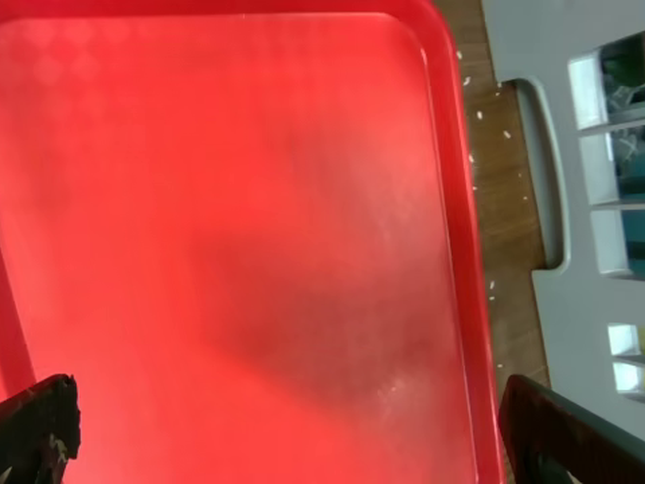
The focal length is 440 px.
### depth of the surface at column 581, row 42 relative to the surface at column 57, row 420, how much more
20.1 cm

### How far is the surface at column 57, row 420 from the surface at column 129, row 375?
16.2 cm

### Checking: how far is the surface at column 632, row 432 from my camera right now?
34.1 cm

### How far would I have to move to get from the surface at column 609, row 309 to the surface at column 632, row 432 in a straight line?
9.9 cm

